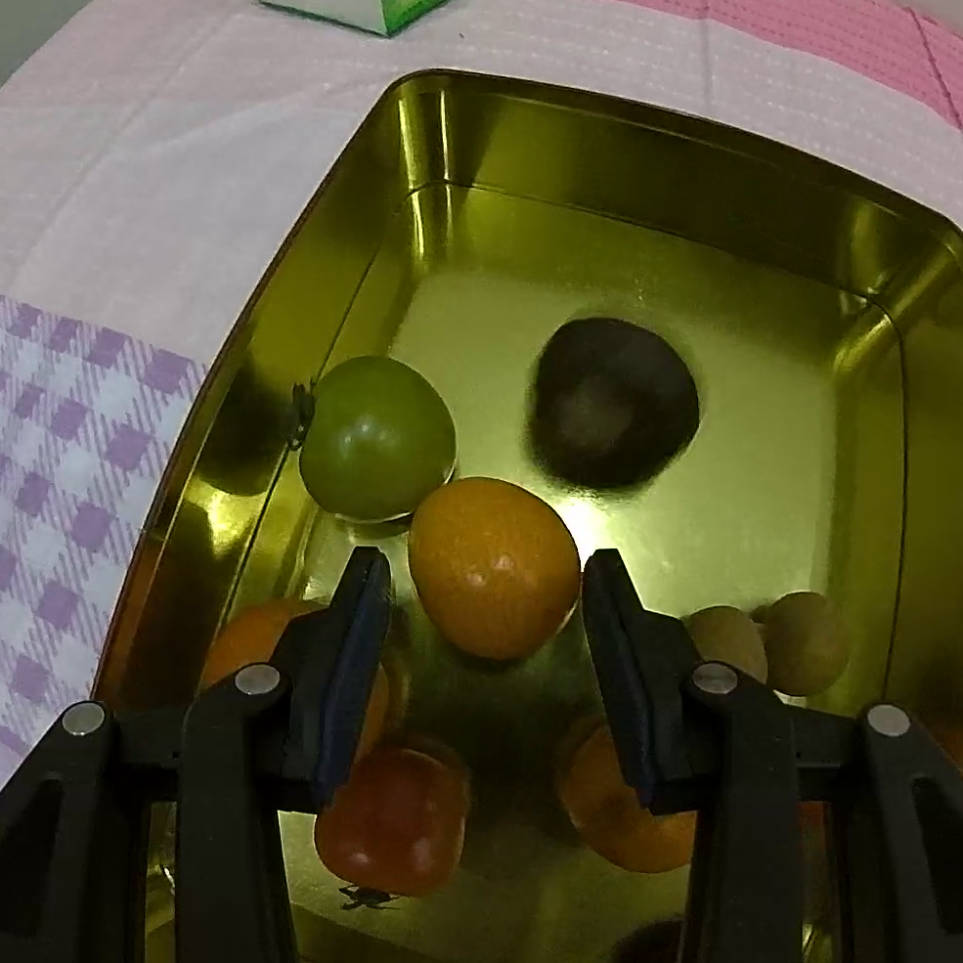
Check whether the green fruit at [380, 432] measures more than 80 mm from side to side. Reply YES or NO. NO
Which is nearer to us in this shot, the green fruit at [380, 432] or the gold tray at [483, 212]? The green fruit
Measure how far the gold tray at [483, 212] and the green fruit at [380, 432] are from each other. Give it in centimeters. 9.4 cm
